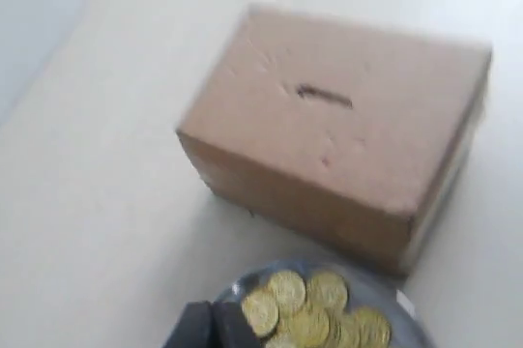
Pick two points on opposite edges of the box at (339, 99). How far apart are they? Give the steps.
True span ≈ 16.9 cm
Endpoints: (285, 226), (371, 28)
Span in the image = √((371 − 285)² + (226 − 28)²) = 216 px
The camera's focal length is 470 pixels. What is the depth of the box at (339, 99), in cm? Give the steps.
Distance from the camera = focal length × true span ÷ span in the image = 470 × 16.9 ÷ 216 = 36.8 cm
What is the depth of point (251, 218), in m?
0.453
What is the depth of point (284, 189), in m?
0.352
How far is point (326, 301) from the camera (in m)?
0.388
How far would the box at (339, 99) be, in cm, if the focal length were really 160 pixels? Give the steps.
Distance from the camera = focal length × true span ÷ span in the image = 160 × 16.9 ÷ 216 = 12.5 cm
